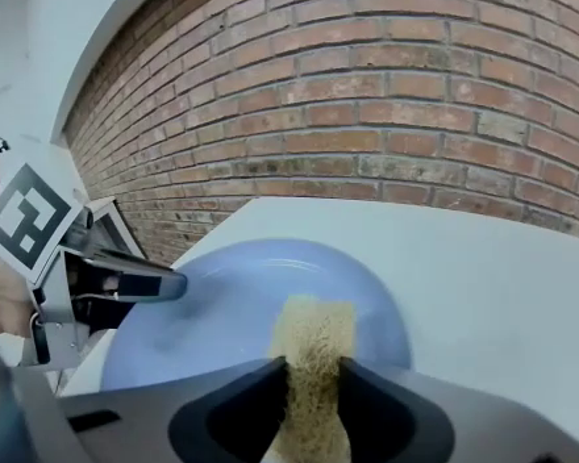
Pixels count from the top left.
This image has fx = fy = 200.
1. Distance from camera to the plate @ (217, 308) minus distance to the sponge @ (313, 318): what is it?
(1) 94 mm (2) 174 mm (3) 320 mm
1
2. what's the gap in depth from point (295, 416) to point (327, 157)
(1) 392 mm (2) 1309 mm (3) 716 mm
1
3. What's the camera depth reading for point (492, 301)?
(1) 71 mm (2) 276 mm (3) 544 mm (4) 140 mm
4
4. distance camera point (241, 386)
(1) 116 mm (2) 64 mm (3) 213 mm
2
5. Estimate the real-world distance between the plate @ (217, 308) and the sponge @ (313, 318).
(1) 268 mm (2) 135 mm
2
6. Compared with point (349, 275), is point (149, 172) closer to the camera?
(1) Yes (2) No
2
7. How much distance lies between point (327, 157) and point (149, 172), point to point?
(1) 829 mm (2) 1622 mm
1
8. What is the direct line distance between point (349, 275) and point (492, 301)?
(1) 167 mm (2) 79 mm
1
